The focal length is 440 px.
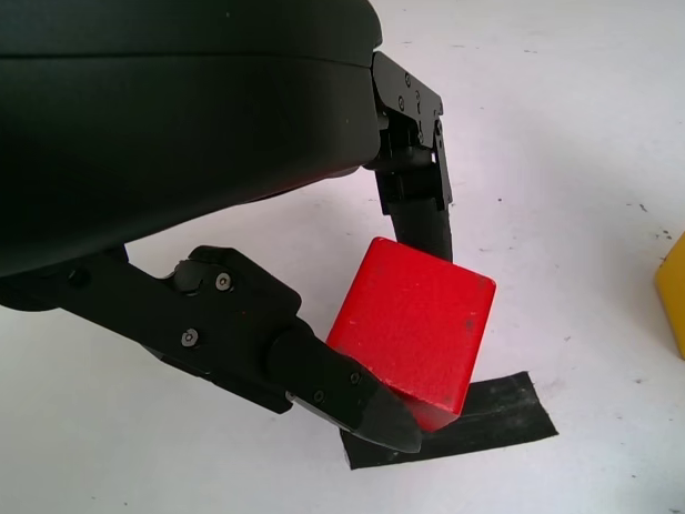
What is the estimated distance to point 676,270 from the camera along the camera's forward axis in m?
0.227

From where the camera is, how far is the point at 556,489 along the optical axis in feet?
0.606

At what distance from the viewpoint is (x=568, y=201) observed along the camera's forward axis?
282 mm

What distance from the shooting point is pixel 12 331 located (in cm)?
22.8

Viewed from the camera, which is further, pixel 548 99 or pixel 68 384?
pixel 548 99

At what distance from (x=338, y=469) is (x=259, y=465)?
34mm

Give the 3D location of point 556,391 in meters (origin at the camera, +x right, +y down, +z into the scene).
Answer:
(0.104, 0.065, 0.210)

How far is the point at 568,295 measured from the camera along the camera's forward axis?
0.792 ft

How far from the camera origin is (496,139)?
31.7cm

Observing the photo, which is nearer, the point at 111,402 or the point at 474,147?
the point at 111,402

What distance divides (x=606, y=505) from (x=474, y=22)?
400mm

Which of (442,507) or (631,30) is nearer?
(442,507)

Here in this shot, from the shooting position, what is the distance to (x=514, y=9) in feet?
1.390

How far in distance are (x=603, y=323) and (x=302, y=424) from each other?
16.7cm

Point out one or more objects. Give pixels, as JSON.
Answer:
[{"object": "red block", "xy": [412, 324]}]

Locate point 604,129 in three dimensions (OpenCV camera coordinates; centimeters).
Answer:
(19.7, -9.6, 32.4)

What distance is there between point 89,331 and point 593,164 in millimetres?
334

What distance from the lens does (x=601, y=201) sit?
28.3cm
